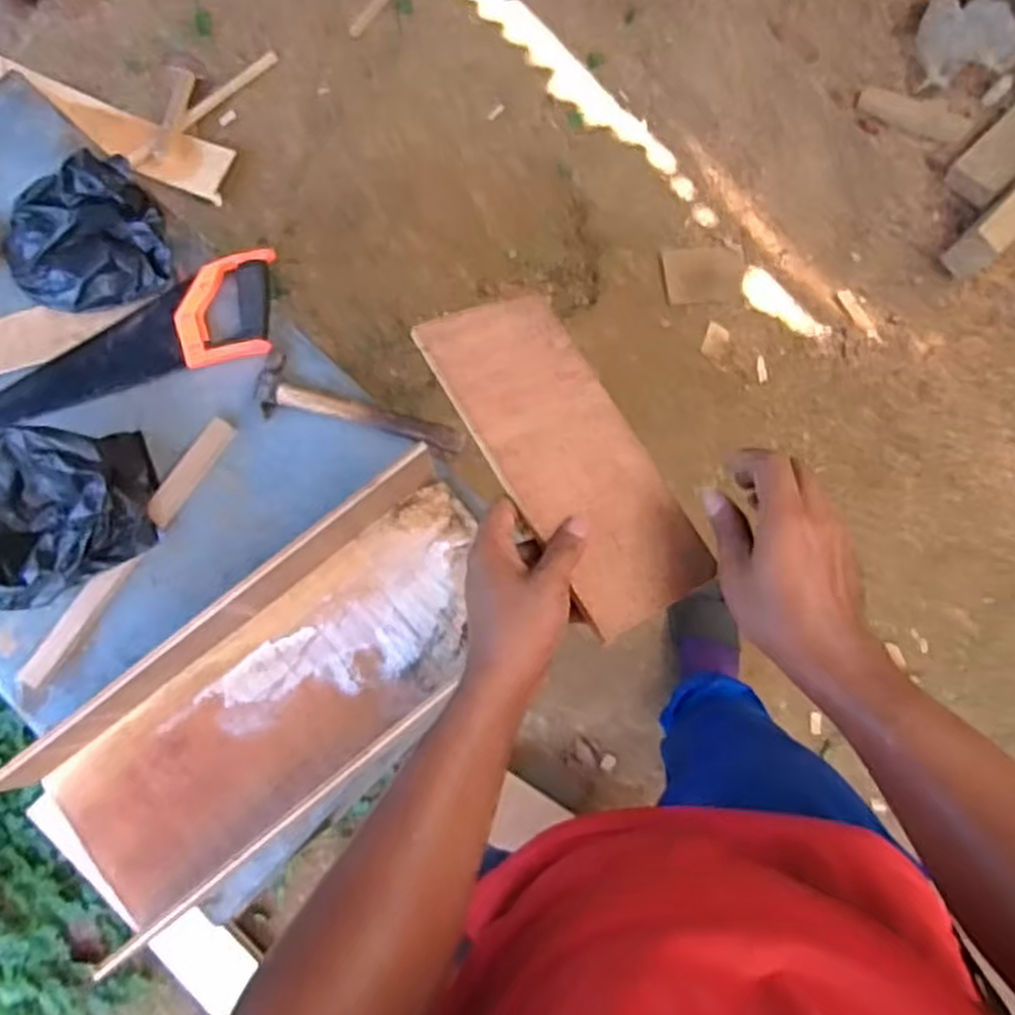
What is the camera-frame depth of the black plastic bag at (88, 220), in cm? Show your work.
Opposite edges: (4, 243), (170, 243)
Actual span across the view ≈ 19.4 cm
Span in pixels = 170 - 4 = 166 px
Focal length ≈ 830 px
Depth = focal length × actual span / span in pixels = 830 × 19.4 / 166 = 97.0 cm
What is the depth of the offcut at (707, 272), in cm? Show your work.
Opposite edges: (661, 270), (745, 270)
Actual span across the view ≈ 16.4 cm
Span in pixels = 745 - 661 = 84 px
Depth = focal length × actual span / span in pixels = 830 × 16.4 / 84 = 162.0 cm
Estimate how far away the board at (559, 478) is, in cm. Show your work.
Opposite edges: (475, 306), (662, 612)
Actual span across the view ≈ 25.8 cm
Span in pixels = √((662 - 475)² + (612 - 306)²) = 359 px
Depth = focal length × actual span / span in pixels = 830 × 25.8 / 359 = 59.6 cm
